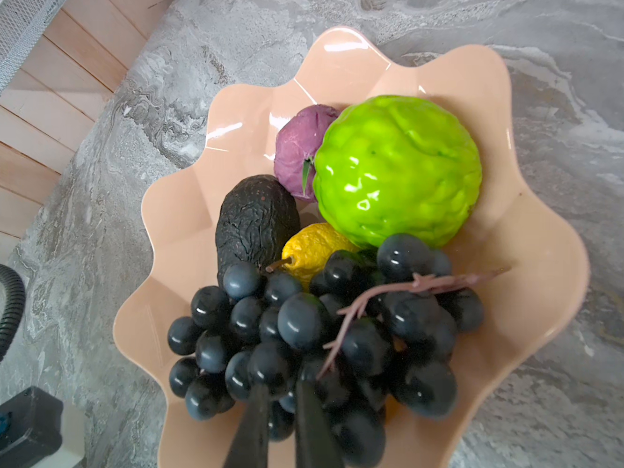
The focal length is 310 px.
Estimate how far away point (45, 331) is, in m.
0.388
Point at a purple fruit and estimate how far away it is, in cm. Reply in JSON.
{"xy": [301, 137], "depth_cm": 18.6}
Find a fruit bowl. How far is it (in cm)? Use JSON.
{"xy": [513, 234], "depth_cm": 12.4}
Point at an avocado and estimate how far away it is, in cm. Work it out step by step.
Location: (257, 224)
Edge pixels: (215, 239), (296, 206)
Span in the image = √((296 - 215)² + (239 - 206)²) = 87 px
Physical span ≈ 5.6 cm
Distance = focal length · physical span / span in the image = 310 · 5.6 / 87 = 20.0 cm
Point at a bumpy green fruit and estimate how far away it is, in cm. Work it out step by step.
Location: (398, 160)
Edge pixels: (316, 170), (481, 172)
Span in the image = √((481 - 316)² + (172 - 170)²) = 165 px
Physical span ≈ 7.1 cm
Distance = focal length · physical span / span in the image = 310 · 7.1 / 165 = 13.3 cm
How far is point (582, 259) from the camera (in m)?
0.097
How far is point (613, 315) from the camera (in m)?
0.138
